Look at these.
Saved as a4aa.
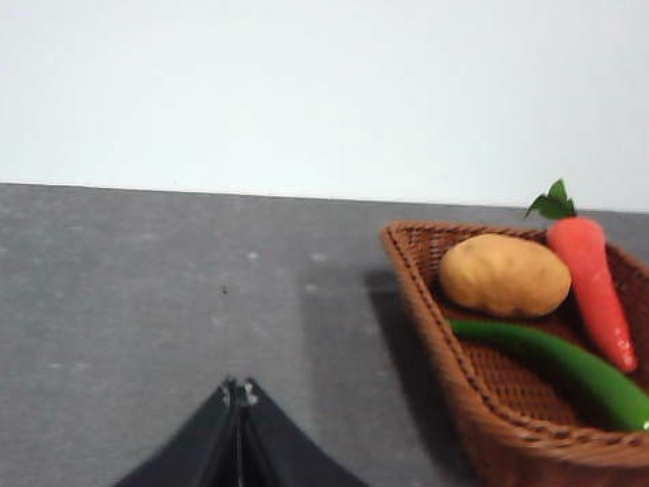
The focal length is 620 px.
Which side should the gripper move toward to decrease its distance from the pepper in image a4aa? Right.
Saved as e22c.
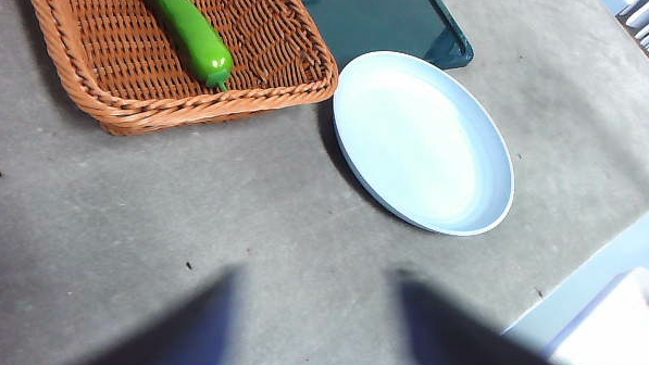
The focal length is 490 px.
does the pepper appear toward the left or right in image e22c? Left.
